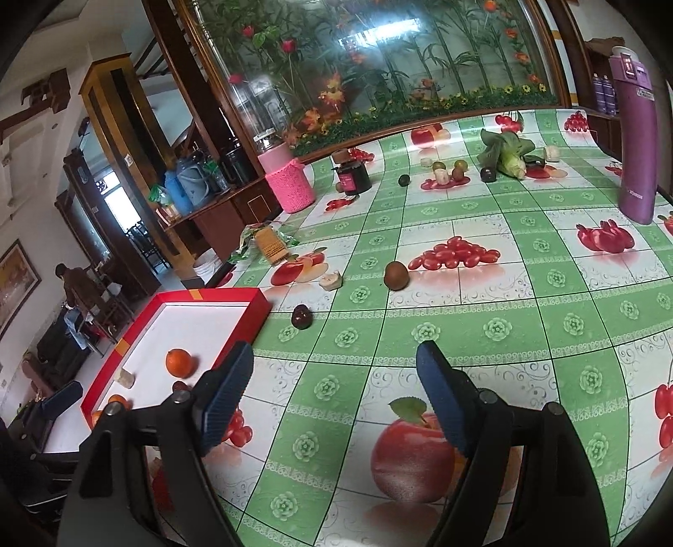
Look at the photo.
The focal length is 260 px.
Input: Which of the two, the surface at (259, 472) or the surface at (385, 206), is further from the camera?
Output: the surface at (385, 206)
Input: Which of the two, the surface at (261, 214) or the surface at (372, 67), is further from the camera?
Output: the surface at (261, 214)
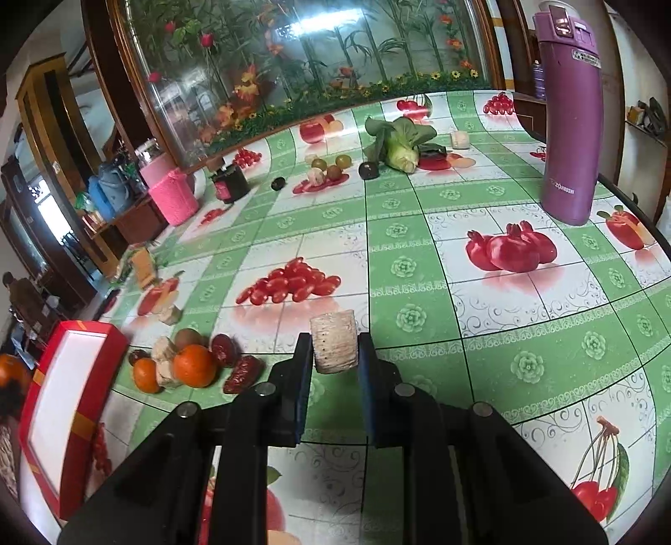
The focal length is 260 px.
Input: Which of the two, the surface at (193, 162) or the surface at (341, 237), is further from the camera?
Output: the surface at (193, 162)
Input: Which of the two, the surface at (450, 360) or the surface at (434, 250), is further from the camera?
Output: the surface at (434, 250)
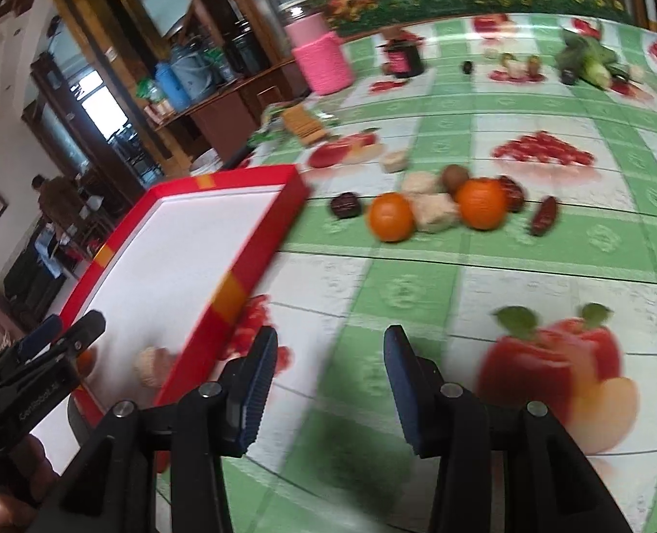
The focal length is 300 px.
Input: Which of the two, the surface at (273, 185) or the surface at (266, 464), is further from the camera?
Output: the surface at (273, 185)
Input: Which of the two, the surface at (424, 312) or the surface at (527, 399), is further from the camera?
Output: the surface at (424, 312)
